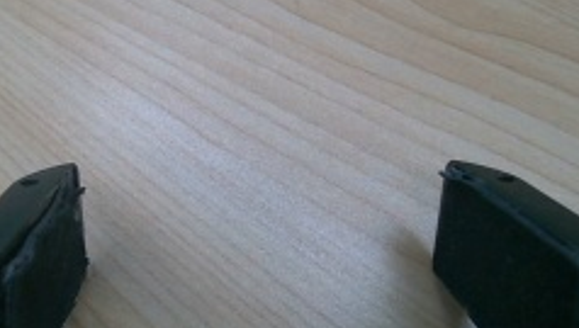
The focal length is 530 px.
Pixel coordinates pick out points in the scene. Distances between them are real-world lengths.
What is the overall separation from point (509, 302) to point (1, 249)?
0.223 ft

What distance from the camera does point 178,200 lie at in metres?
0.113

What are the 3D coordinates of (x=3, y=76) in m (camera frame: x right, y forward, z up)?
(-0.071, 0.122, 0.022)

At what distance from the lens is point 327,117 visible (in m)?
0.128

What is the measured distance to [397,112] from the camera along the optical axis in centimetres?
13.1

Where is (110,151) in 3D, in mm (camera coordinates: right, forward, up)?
(-41, 117, 3)

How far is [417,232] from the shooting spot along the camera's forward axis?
0.117 meters

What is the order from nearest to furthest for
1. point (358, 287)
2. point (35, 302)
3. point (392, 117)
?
point (35, 302) → point (358, 287) → point (392, 117)

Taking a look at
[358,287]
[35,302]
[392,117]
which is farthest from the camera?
[392,117]

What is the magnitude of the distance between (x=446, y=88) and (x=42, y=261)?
0.339 feet

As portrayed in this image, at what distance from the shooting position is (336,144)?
12.5 cm

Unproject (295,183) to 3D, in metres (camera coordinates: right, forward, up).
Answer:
(0.001, 0.119, -0.004)

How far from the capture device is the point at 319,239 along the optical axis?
113 millimetres

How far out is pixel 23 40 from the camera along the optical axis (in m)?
0.128

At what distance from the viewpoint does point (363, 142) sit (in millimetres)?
126

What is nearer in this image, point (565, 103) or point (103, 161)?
point (103, 161)

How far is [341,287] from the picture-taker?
109 millimetres

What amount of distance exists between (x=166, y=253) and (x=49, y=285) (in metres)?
0.037

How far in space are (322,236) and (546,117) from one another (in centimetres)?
6.4

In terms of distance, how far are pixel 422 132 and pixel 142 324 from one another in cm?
7.6

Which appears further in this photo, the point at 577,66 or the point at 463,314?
the point at 577,66

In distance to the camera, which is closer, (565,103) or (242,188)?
(242,188)

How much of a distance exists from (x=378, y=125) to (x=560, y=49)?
56mm
